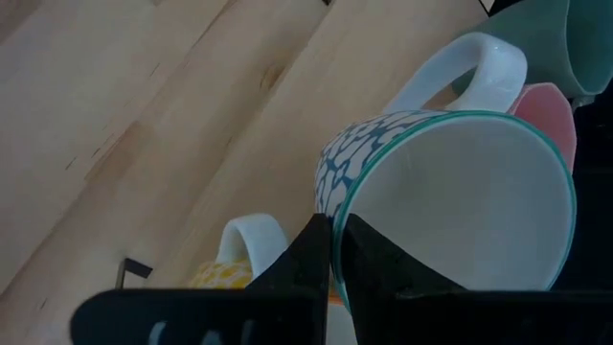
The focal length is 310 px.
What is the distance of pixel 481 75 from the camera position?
0.364ft

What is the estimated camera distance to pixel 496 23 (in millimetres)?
268

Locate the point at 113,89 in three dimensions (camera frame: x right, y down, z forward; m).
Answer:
(-0.188, -0.083, 0.296)

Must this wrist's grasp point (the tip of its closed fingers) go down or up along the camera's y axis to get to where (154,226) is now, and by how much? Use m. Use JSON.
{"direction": "down", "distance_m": 0.033}

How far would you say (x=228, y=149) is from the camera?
1.161 feet

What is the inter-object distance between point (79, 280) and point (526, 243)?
358 mm

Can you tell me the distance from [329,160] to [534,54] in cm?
20.7

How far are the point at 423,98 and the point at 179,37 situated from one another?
28.3cm

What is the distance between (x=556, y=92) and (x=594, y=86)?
74mm

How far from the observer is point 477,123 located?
0.354 feet

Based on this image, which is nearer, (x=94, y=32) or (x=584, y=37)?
(x=584, y=37)

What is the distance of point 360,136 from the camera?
0.391 ft

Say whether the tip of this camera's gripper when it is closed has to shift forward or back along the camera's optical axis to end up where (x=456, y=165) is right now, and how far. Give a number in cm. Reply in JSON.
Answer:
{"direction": "forward", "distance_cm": 2.0}

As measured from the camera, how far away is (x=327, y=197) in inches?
4.37

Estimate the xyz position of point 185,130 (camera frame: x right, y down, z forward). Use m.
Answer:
(-0.132, -0.049, 0.330)

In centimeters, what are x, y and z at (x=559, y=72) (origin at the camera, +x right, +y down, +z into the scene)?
(18.0, -7.4, 22.0)

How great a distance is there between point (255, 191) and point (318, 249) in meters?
0.148

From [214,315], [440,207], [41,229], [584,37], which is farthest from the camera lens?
[41,229]

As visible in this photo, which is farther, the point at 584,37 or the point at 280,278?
the point at 584,37

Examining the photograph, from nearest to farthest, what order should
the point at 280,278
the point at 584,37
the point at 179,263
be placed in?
the point at 280,278, the point at 179,263, the point at 584,37

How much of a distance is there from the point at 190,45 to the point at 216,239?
0.740 ft

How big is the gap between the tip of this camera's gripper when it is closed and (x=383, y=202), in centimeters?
4.2

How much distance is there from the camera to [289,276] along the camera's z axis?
63 millimetres

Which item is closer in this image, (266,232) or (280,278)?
(280,278)

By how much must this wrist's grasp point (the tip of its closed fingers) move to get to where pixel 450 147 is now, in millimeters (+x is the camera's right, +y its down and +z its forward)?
(48, -31, 16)

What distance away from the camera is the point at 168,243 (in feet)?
1.084

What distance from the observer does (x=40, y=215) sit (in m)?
0.276
